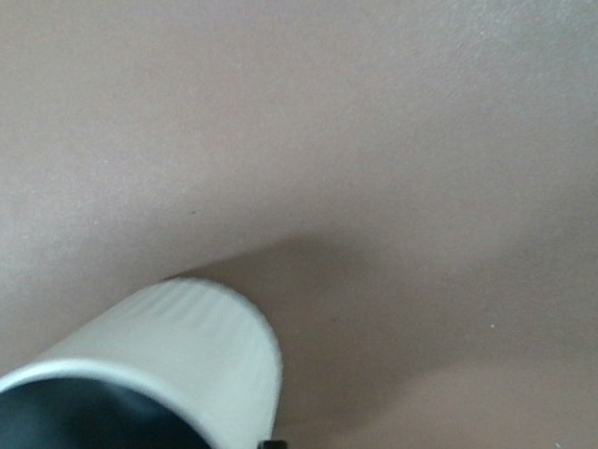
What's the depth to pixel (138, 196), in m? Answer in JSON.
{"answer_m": 0.212}
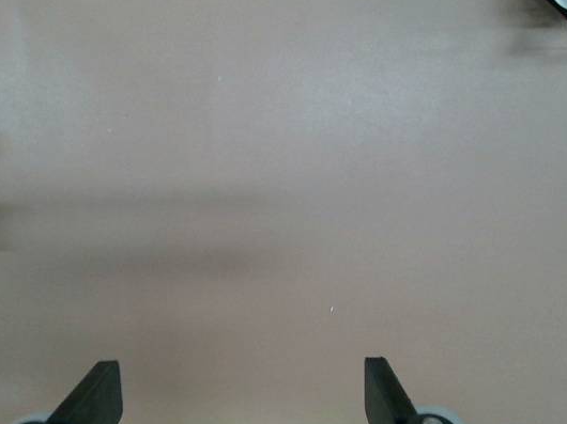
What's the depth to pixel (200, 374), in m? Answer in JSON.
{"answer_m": 0.690}
